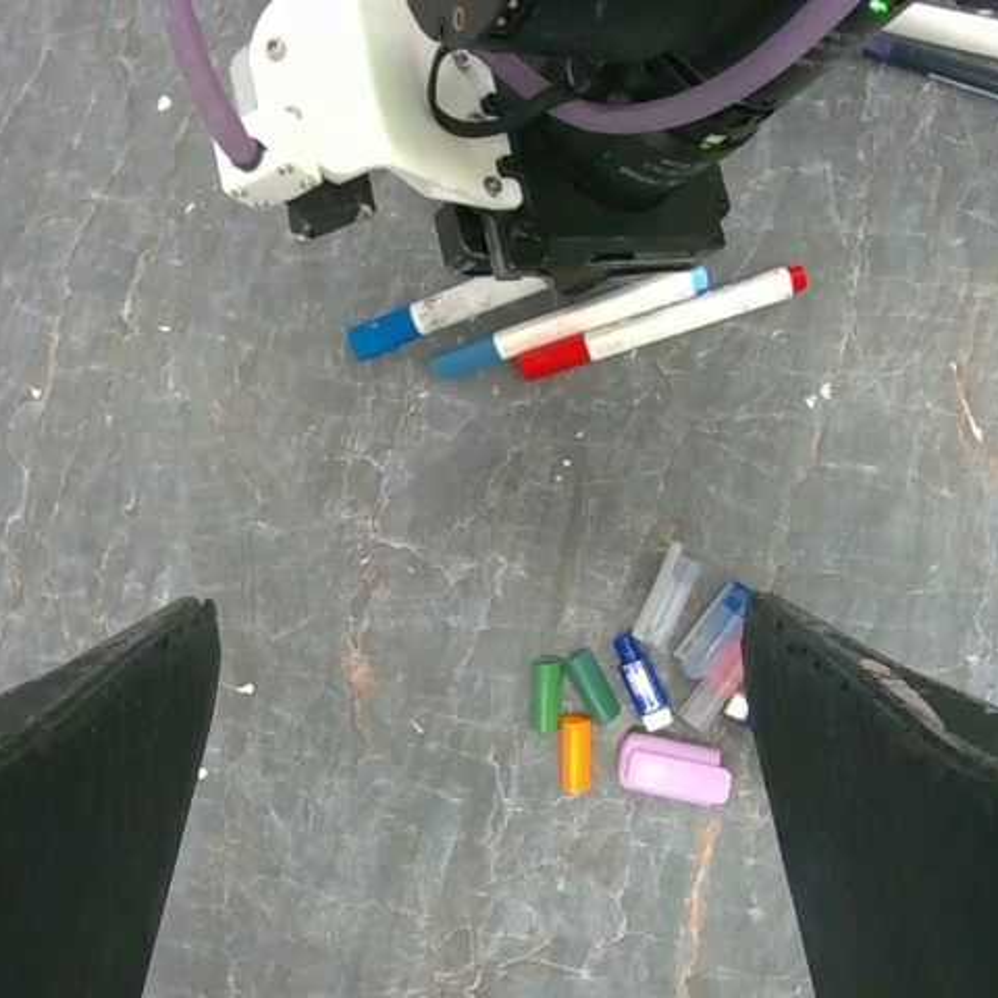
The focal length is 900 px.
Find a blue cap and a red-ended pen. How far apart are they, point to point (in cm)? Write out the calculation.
Blue cap: pixel (385, 333), depth ≈ 39.3 cm
Red-ended pen: pixel (757, 292), depth ≈ 36.4 cm
Difference across the image ≈ 15.5 cm
Depth difference = 39.3 - 36.4 = 2.9 cm
Straight-line distance = √(difference across the image² + depth difference²) = √(15.5² + 2.9²) = 15.8 cm
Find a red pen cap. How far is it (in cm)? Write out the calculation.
Pixel: (562, 354)
Opposite edges: (517, 370), (584, 348)
Apparent size = √((584 - 517)² + (370 - 348)²) = 71 px
Actual size ≈ 3.0 cm
Distance = focal length × actual size / apparent size = 900 × 3.0 / 71 = 38.0 cm
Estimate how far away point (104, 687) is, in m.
0.104
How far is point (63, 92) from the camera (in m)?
0.451
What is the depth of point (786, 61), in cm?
20.6
